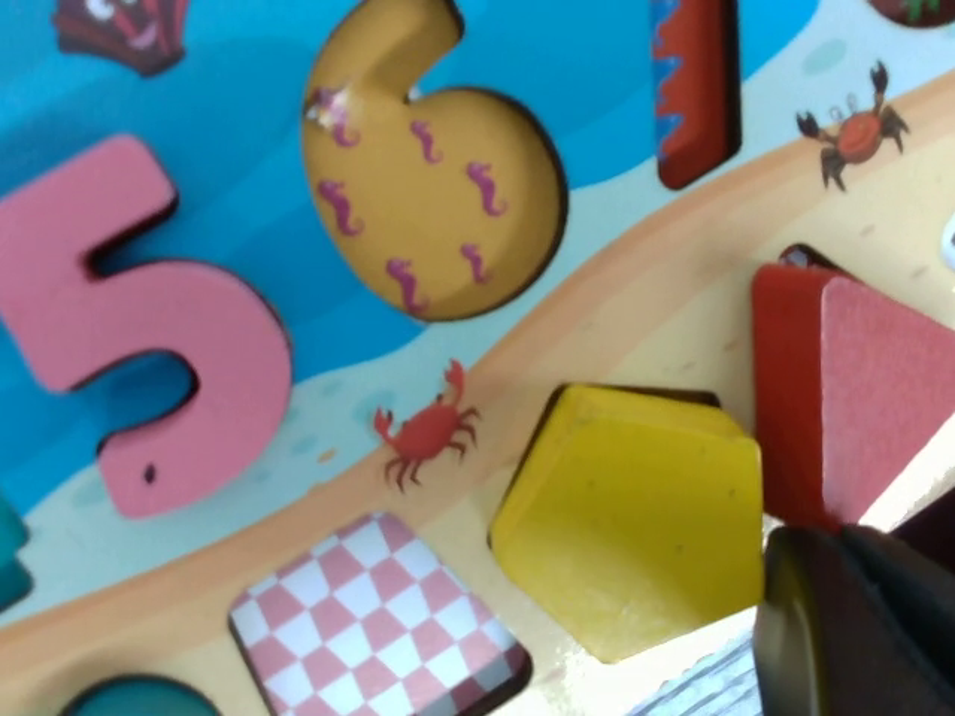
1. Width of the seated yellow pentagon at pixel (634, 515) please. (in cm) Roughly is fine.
approximately 3 centimetres
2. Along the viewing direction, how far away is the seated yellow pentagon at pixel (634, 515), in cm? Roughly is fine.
approximately 11 centimetres
